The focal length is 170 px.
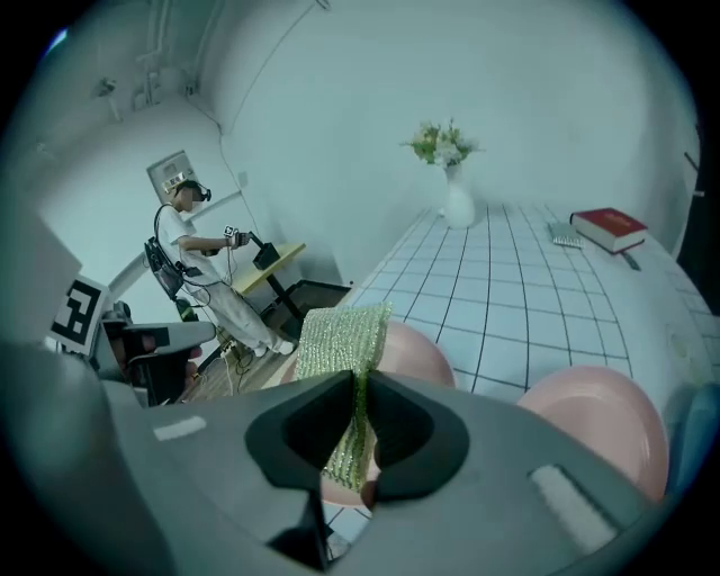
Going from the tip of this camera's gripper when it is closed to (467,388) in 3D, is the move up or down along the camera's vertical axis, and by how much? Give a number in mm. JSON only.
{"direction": "down", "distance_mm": 72}

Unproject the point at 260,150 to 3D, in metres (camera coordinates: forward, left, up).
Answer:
(1.109, 0.877, 1.213)

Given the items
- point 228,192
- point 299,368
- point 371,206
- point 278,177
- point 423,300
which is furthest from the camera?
point 228,192

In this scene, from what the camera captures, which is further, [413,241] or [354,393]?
[413,241]

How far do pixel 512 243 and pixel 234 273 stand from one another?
1.92 meters

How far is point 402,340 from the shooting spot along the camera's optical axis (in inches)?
9.66

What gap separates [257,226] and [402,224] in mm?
1828

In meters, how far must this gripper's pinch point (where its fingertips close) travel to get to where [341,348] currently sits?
0.01

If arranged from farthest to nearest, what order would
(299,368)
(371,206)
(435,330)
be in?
1. (371,206)
2. (435,330)
3. (299,368)

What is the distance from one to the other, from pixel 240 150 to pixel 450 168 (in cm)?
201.2

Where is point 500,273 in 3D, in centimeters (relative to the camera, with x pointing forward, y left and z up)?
(29.2, -28.8, 3.0)

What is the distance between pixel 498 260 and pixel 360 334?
0.39 metres

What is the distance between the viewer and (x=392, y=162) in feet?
2.43

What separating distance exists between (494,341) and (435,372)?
0.340 ft

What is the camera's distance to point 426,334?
0.26 metres

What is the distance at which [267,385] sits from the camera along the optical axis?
275mm

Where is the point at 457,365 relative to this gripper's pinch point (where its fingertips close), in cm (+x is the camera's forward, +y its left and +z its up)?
(9.6, -13.9, -5.2)

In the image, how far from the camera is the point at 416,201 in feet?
2.67

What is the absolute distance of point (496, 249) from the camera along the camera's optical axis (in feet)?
1.16

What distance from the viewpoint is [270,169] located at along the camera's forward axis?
47.73 inches

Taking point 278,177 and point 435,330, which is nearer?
point 435,330

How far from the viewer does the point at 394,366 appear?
0.23 metres

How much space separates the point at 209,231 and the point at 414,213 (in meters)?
2.00

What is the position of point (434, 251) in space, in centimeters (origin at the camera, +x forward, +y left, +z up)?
(44.2, -20.6, 10.3)

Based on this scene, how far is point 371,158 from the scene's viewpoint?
0.78 m

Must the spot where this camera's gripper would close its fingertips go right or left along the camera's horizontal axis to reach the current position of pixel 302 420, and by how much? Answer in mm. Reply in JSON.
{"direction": "left", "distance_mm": 18}

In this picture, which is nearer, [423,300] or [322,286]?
[423,300]
